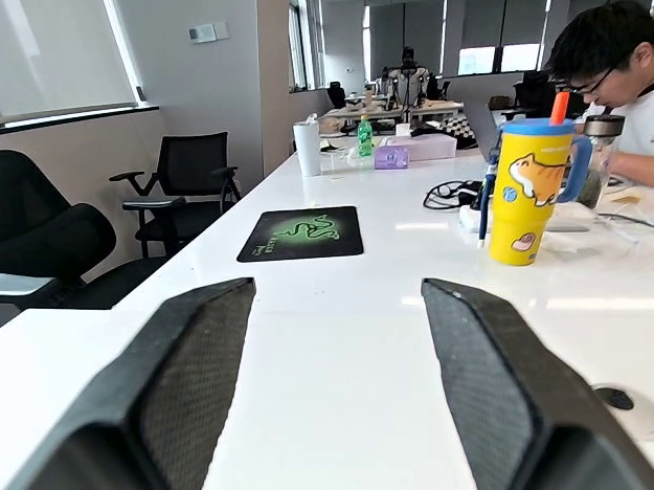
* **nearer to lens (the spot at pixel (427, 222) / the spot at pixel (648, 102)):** spot at pixel (427, 222)
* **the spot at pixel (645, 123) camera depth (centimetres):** 81.1
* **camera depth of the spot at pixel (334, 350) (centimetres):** 35.9
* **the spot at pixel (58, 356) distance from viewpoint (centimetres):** 39.3
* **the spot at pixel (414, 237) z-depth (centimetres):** 60.7
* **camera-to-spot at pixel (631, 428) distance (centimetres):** 24.1
